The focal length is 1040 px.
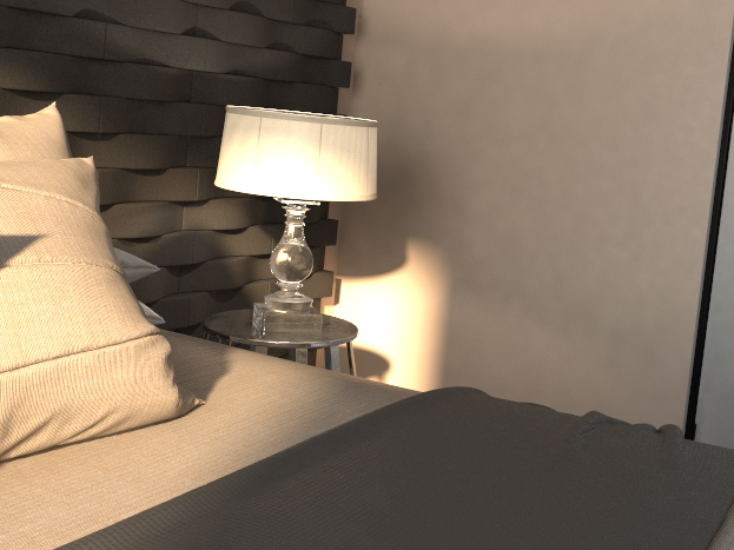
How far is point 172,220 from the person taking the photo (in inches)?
130

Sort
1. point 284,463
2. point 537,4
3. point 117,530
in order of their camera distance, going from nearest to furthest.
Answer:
point 117,530, point 284,463, point 537,4

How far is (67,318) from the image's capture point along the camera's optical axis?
1.57 m

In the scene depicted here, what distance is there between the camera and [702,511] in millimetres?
1496

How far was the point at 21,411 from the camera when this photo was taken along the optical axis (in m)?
1.51

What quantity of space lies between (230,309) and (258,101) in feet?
2.30

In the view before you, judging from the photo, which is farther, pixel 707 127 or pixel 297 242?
pixel 707 127

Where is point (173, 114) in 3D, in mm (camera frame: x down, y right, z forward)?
(-479, -564, 3211)

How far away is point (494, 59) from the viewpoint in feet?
12.4

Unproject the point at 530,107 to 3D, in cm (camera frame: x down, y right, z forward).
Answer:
(-61, 59, 372)

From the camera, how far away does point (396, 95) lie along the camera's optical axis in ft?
13.2

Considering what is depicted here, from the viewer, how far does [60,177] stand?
178cm

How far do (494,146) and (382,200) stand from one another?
1.74ft

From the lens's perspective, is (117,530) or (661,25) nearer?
(117,530)

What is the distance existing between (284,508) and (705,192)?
243 cm

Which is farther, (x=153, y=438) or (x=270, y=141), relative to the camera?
(x=270, y=141)

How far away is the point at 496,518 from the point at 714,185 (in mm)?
2333

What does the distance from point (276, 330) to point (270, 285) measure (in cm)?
65

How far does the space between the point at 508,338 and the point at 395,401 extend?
193 cm

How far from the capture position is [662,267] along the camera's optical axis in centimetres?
350

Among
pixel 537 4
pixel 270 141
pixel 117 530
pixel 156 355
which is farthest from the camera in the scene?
pixel 537 4

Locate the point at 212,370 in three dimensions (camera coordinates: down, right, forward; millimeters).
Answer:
(181, -288, 2074)

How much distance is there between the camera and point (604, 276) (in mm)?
3622
